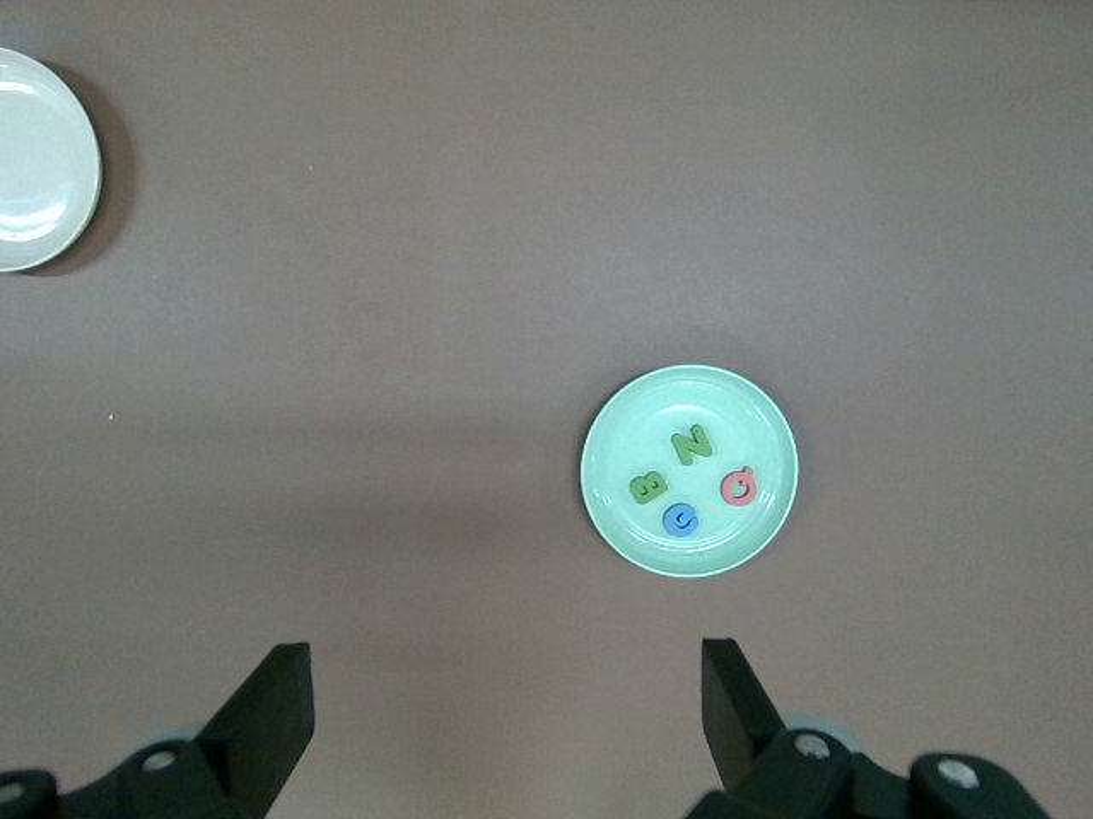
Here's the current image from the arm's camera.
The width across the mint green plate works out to 199 mm.
